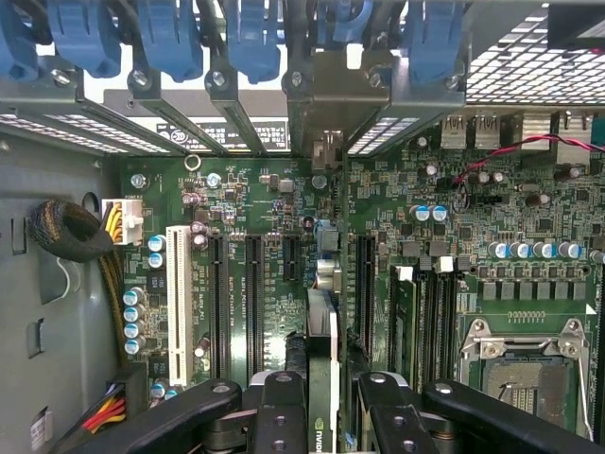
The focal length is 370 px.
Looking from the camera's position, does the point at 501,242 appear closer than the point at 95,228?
No

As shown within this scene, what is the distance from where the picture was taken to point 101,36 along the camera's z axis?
84mm

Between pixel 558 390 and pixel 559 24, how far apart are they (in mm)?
217

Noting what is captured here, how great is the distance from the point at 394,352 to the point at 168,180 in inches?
6.29

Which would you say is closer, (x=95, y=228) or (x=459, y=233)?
(x=95, y=228)

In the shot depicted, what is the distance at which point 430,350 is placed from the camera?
21.2 centimetres

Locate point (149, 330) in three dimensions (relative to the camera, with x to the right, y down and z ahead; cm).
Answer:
(-8.5, 5.6, 20.8)

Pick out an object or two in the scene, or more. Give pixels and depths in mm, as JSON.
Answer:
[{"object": "gpu", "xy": [323, 370], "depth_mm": 127}, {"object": "motherboard", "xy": [473, 237], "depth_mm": 210}]

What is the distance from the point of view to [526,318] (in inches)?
8.39

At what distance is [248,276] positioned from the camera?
0.209 m

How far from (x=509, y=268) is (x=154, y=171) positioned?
20.7 centimetres

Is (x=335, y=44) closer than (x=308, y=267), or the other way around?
(x=335, y=44)

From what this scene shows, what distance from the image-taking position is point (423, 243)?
209mm

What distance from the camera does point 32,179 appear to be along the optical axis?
5.81 inches

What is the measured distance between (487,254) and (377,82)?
15.1 centimetres

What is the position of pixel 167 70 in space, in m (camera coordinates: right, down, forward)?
(-0.032, -0.039, 0.089)

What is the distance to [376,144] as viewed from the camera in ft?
0.535

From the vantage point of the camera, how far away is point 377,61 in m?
0.096
